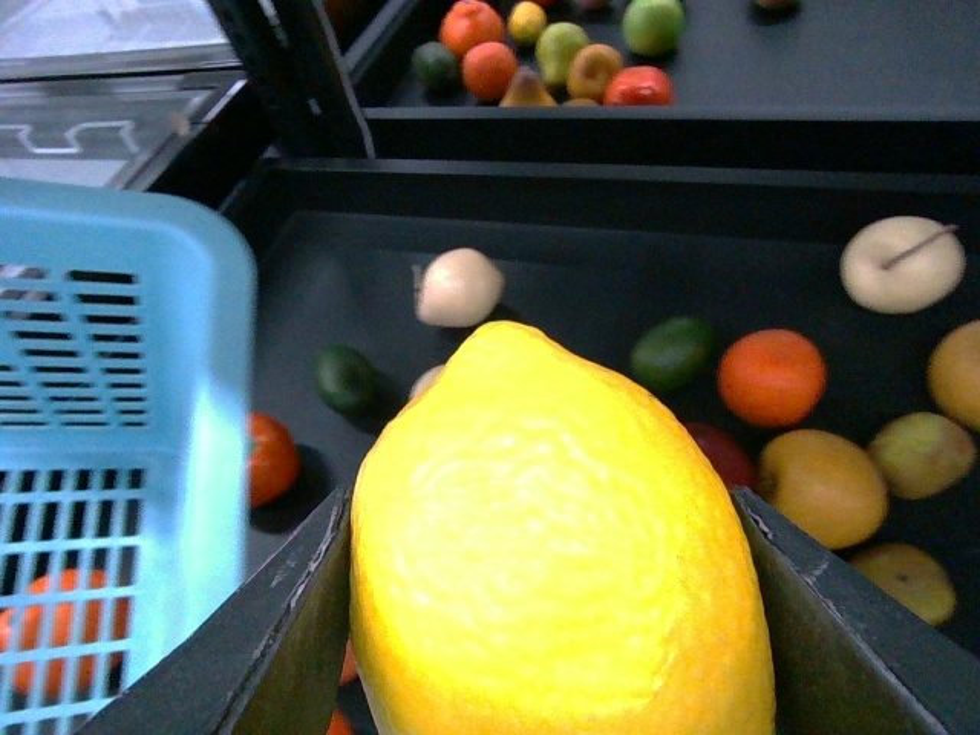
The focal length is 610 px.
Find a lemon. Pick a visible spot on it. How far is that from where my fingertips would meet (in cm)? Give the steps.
Where the fingertips would meet: at (538, 511), depth ≈ 10.0 cm
Lemon: at (553, 574), depth ≈ 7.1 cm
Ahead = object depth - fingertip depth = 7.1 - 10.0 = -2.9 cm
Right of the fingertips ≈ -0.1 cm
Down from the fingertips ≈ 0.1 cm
Straight-line distance = sqrt(ahead^2 + right^2 + down^2) = sqrt((-2.9)^2 + (-0.1)^2 + 0.1^2) = 2.9 cm
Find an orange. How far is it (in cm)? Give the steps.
Position in the image: (774, 371)
Edges: (771, 329), (771, 426)
Size in pixels = 426 - 329 = 97 px
Physical size ≈ 8.1 cm
Distance = focal length * physical size / size in pixels = 610 * 8.1 / 97 = 50.9 cm
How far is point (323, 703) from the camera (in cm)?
7.9
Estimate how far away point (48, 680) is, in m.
0.324
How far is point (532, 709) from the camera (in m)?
0.066
